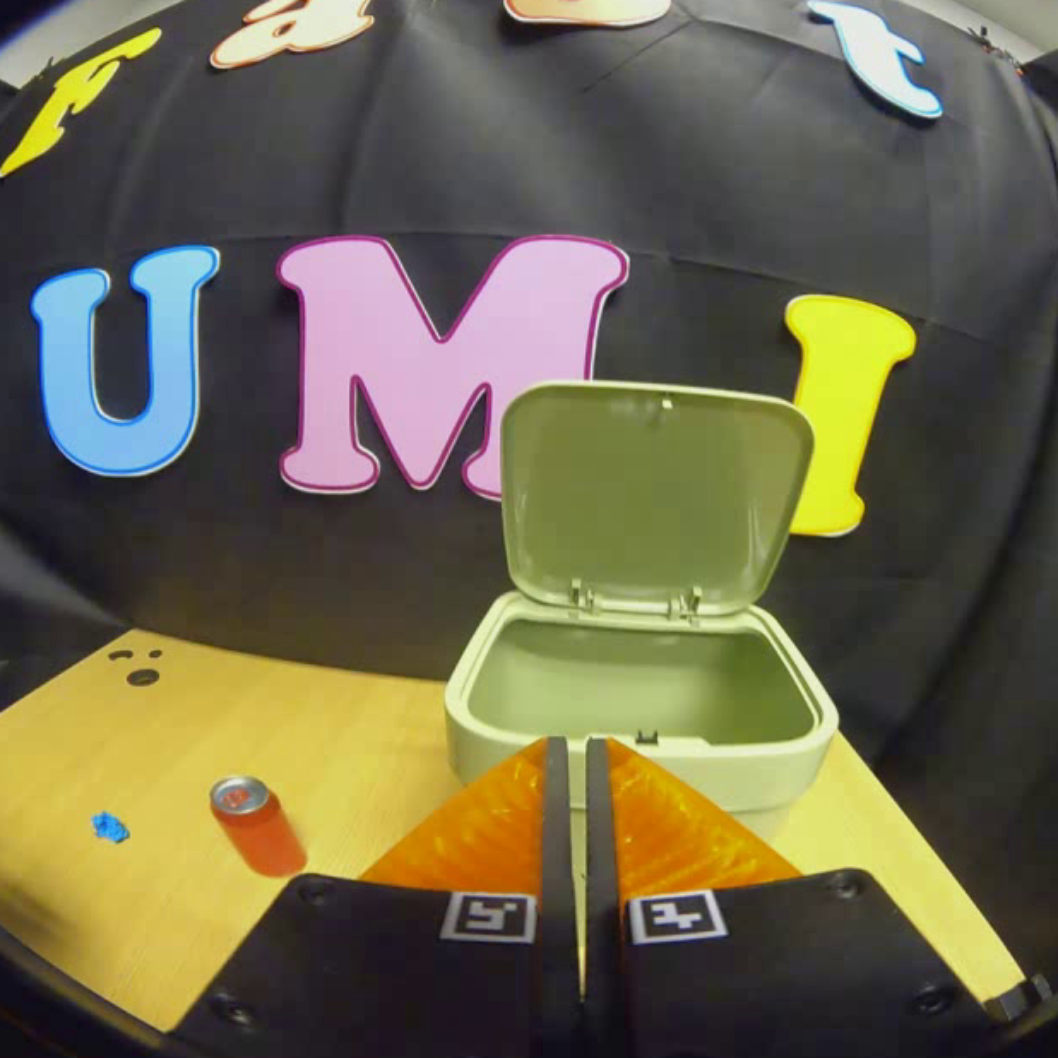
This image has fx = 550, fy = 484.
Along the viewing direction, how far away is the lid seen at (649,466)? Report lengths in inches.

12.4 in

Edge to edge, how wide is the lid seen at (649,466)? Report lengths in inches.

7.1 in

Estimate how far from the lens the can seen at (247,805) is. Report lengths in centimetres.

31.0 cm

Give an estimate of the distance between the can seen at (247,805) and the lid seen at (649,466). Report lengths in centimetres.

41.1 cm

